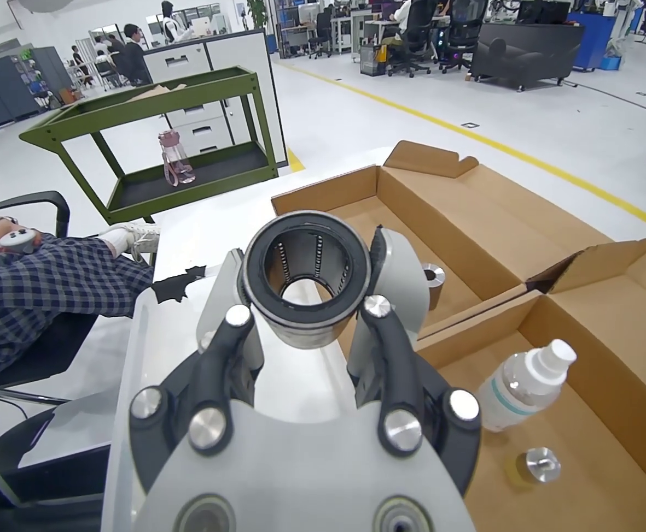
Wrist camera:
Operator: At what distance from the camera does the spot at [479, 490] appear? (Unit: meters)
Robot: 0.222
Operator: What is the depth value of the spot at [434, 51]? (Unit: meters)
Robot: 3.774
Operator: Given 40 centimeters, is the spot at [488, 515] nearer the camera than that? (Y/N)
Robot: Y.
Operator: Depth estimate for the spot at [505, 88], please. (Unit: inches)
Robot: 114.2
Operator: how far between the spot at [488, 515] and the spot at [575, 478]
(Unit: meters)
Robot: 0.087
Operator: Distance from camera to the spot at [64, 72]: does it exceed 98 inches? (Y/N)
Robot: Y.
